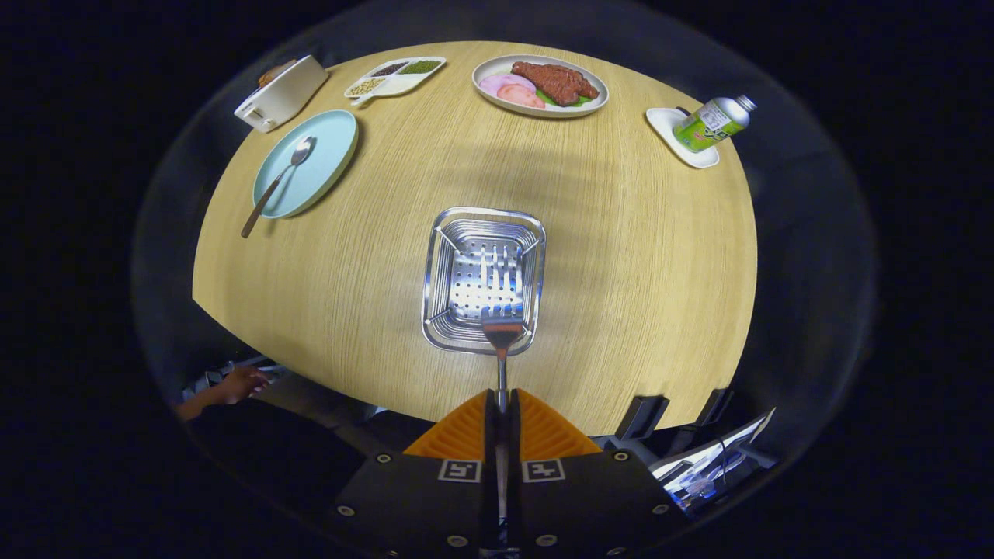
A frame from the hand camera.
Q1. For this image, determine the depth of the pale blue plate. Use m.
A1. around 0.246m

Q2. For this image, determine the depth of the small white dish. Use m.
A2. around 0.255m

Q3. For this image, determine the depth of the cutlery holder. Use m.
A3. around 0.258m

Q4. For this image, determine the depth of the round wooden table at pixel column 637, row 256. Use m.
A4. around 0.258m

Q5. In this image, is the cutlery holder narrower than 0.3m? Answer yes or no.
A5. yes

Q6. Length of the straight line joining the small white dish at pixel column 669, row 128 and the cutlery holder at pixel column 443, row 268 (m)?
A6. around 0.424m

